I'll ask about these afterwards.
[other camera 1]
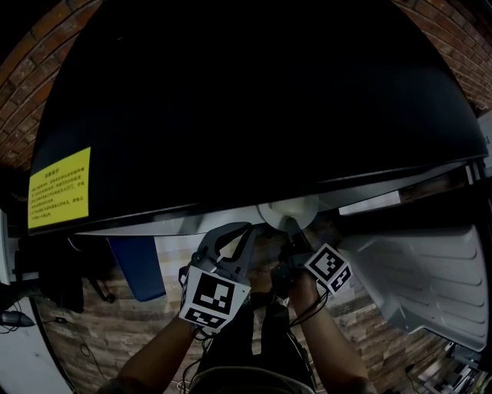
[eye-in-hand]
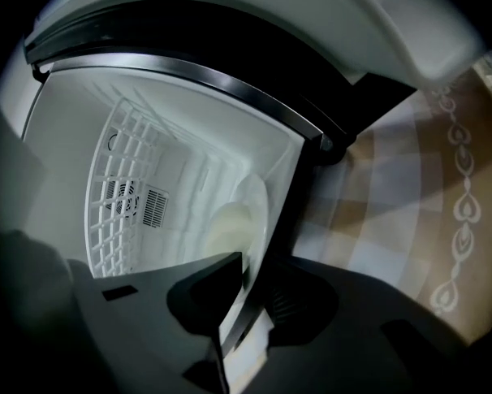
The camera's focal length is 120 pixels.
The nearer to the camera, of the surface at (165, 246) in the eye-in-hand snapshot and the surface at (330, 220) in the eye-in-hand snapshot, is the surface at (330, 220) in the eye-in-hand snapshot.
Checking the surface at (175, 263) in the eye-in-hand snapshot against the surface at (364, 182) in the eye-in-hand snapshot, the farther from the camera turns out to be the surface at (175, 263) in the eye-in-hand snapshot.
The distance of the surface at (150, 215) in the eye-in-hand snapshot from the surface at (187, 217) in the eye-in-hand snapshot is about 9.2 cm.
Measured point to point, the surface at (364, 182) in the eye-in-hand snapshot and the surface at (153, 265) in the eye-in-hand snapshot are 44.3 cm apart.
